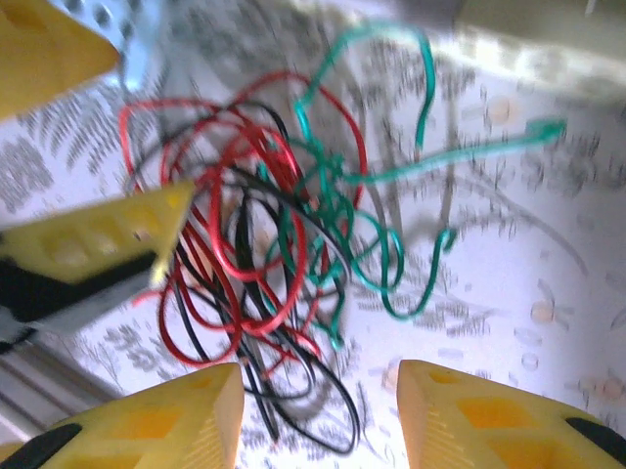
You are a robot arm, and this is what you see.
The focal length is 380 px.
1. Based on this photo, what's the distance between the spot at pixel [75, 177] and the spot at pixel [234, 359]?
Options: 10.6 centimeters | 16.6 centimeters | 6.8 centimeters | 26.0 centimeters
16.6 centimeters
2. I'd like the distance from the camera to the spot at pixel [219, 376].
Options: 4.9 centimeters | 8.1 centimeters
8.1 centimeters
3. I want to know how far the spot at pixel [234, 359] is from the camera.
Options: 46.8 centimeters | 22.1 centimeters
22.1 centimeters
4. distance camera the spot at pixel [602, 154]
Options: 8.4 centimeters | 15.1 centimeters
15.1 centimeters
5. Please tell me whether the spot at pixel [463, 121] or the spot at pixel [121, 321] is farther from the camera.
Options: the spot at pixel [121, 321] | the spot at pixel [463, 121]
the spot at pixel [121, 321]
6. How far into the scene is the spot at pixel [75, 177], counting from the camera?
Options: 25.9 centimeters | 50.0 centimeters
25.9 centimeters
